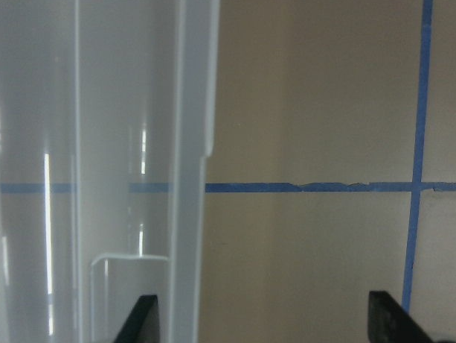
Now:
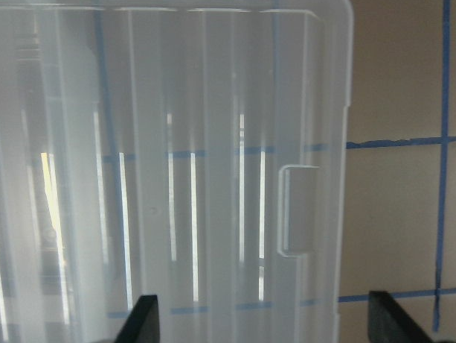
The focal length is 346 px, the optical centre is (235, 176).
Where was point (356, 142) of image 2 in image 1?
[295, 184]
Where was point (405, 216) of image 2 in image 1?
[358, 286]
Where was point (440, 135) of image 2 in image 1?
[410, 180]
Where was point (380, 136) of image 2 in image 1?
[328, 177]
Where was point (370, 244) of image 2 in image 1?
[311, 320]
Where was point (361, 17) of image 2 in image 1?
[306, 11]
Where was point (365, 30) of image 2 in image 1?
[312, 29]
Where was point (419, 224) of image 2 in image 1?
hidden
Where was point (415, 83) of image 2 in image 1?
[379, 108]
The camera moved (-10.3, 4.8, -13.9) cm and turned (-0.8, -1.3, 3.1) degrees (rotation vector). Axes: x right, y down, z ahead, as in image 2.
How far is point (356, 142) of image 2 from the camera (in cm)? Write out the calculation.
Match in image 1: (295, 184)
Lens distortion: small
Corrected for the turn = (295, 184) rotated by (0.8, 1.3, -3.1) degrees = (303, 176)
Disparity in x = 303 - 356 = -53 px
Pixels from centre = 303 - 235 = 68 px
Depth = (focal length * move right - pixels from centre * move ahead) / disparity = (346 * (-10.3) - 68 * (-13.9)) / (-53) = (-3563.8 - (-945.2)) / (-53) = -2618.6 / (-53) = 49.4 cm
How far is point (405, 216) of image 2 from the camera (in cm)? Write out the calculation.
Match in image 1: (358, 286)
Lens distortion: small
Corrected for the turn = (358, 286) rotated by (0.8, 1.3, -3.1) degrees = (372, 275)
Disparity in y = 275 - 216 = 59 px
Pixels from centre = 275 - 176 = 99 px
Depth = (focal length * move down - pixels from centre * move ahead) / disparity = (346 * 4.8 - 99 * (-13.9)) / 59 = (1660.8 - (-1376.1)) / 59 = 3036.9 / 59 = 51.5 cm
